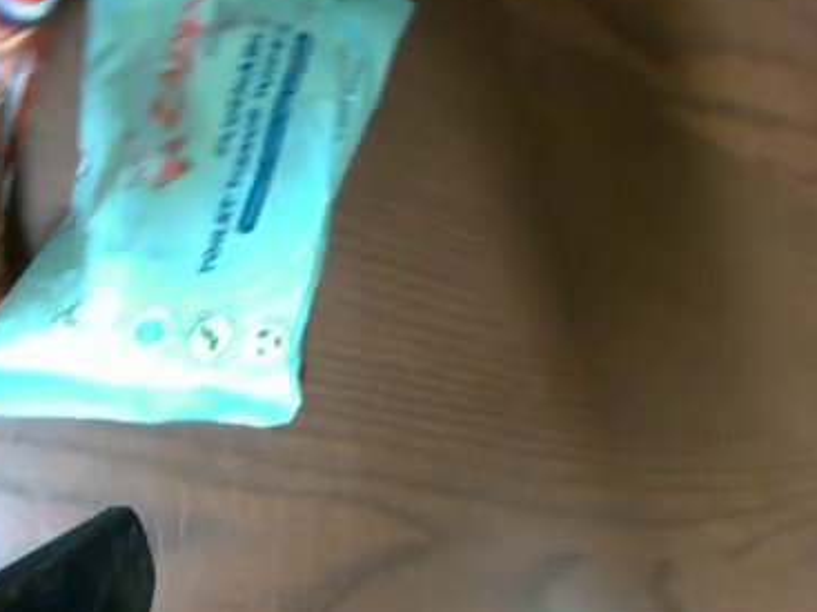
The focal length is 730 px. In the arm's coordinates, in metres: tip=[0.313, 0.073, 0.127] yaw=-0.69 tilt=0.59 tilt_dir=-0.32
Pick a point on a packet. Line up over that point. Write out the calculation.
Packet: pixel (143, 332)
Going straight down, the gripper lands at: (269, 344)
Error right in the picture ≈ -0.030 m
Error up in the picture ≈ 0.010 m
Picture right, in the arm's axes = (cos(yaw), sin(yaw)) = (cos(-0.69), sin(-0.69)) = (0.771, -0.637)
Picture up, in the arm's axes = (-sin(yaw), cos(yaw)) = (0.637, 0.771)
Move = error right × picture right + error up × picture up = -0.030 × (0.771, -0.637) + 0.010 × (0.637, 0.771) = (-0.017, 0.027) m
Target = tip + move = (0.313, 0.073) + (-0.017, 0.027) = (0.296, 0.100) m
Length of the move = √((-0.017)² + 0.027²) = 0.032 m
Lined up before the move (within 0.02 m)? 0.032 ≥ 0.02, so no
